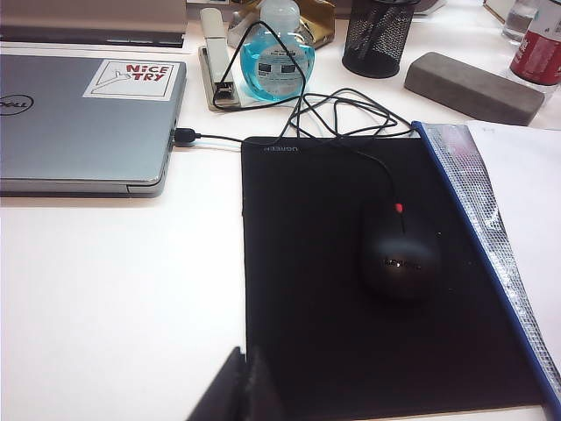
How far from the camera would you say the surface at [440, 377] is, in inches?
10.4
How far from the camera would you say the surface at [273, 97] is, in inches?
19.2
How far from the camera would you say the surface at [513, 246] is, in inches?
13.3
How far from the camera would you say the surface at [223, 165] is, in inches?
15.8
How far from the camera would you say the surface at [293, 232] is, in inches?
13.4
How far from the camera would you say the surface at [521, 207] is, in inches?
14.5
